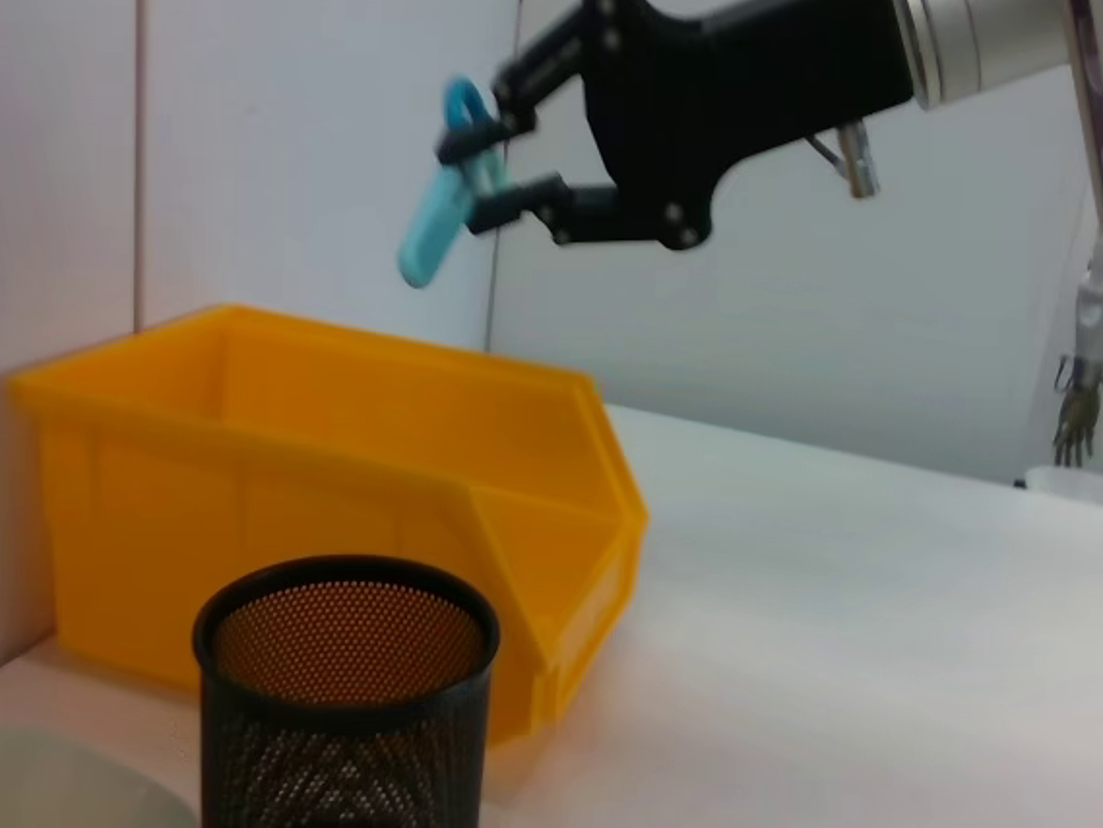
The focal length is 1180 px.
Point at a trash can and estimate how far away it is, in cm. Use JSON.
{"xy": [266, 477], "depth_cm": 41.6}
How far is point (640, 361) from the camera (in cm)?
89.6
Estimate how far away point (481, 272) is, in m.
0.885
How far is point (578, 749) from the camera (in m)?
0.458
